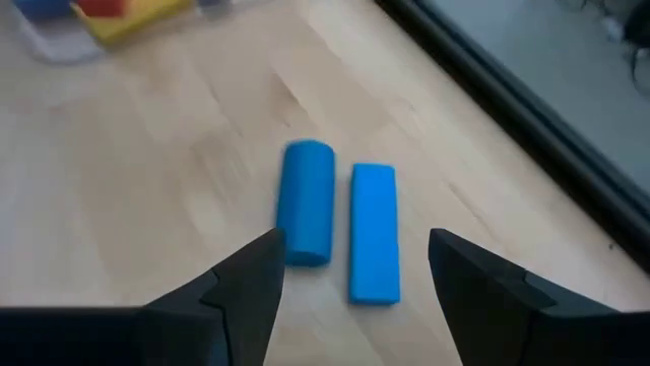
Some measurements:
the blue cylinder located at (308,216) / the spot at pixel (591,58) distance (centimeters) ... 202
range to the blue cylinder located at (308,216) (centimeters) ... 16
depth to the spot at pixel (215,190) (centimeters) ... 19
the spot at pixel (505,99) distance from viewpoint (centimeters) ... 22
